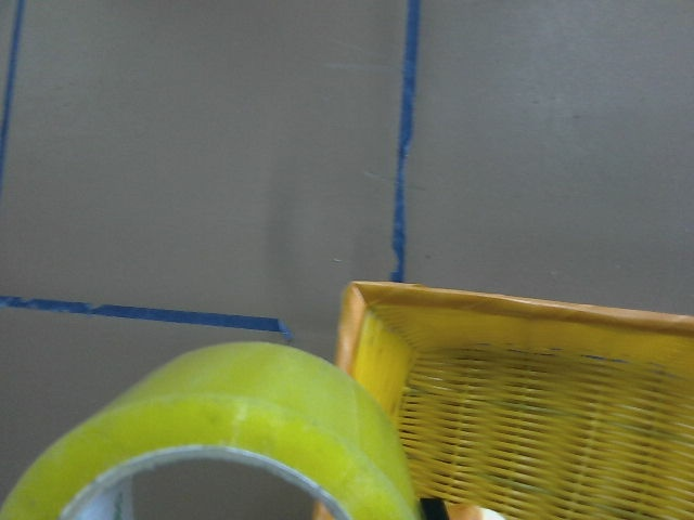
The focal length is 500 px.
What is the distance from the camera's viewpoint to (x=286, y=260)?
38.9cm

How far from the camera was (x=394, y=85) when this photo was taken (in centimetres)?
38.0

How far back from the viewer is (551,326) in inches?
10.87

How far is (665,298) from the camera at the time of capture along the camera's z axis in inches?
12.30

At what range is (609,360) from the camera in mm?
306

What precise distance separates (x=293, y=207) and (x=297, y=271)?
0.166ft

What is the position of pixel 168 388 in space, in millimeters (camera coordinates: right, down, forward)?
(-39, 28, 109)

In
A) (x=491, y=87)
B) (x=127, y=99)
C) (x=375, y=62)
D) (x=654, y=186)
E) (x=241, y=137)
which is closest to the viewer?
(x=654, y=186)

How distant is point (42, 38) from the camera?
492mm

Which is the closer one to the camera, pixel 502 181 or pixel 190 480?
pixel 502 181

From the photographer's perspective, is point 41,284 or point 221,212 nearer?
point 221,212

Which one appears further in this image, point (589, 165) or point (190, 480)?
point (190, 480)

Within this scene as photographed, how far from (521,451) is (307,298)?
0.588ft

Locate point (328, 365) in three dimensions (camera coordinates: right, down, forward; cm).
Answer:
(-0.6, 3.0, 14.0)

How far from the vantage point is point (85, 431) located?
4.07 inches

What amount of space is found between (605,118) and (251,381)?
1.043 feet

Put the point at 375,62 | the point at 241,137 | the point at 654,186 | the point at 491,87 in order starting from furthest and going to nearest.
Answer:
the point at 241,137 > the point at 375,62 > the point at 491,87 > the point at 654,186

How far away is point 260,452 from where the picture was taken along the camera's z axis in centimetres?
10.2

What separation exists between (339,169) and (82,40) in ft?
0.975

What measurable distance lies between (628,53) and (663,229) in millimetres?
120

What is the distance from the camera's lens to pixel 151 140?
44.0cm

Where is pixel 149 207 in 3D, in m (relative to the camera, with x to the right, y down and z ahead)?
(-0.172, -0.044, 0.432)

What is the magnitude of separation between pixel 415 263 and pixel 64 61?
0.393m
